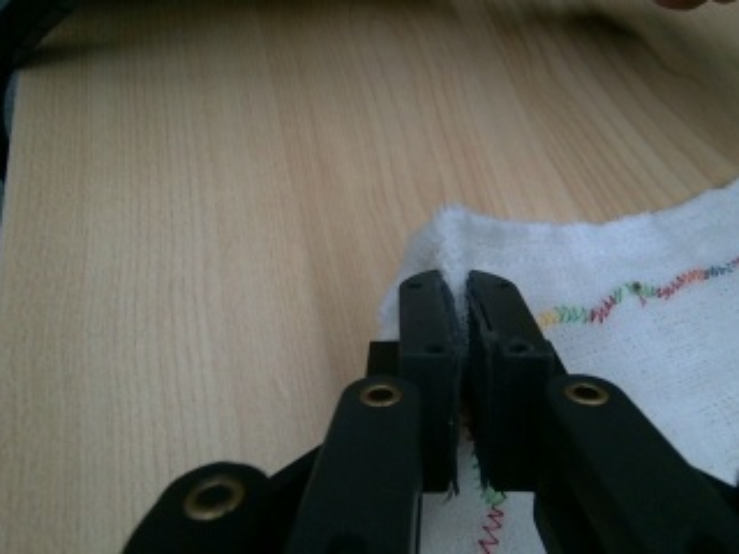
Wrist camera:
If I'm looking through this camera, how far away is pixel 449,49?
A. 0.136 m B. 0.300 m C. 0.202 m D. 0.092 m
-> C.
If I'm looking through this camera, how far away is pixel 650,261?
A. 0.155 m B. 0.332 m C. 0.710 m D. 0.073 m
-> A.
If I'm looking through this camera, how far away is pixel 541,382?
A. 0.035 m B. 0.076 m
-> B.
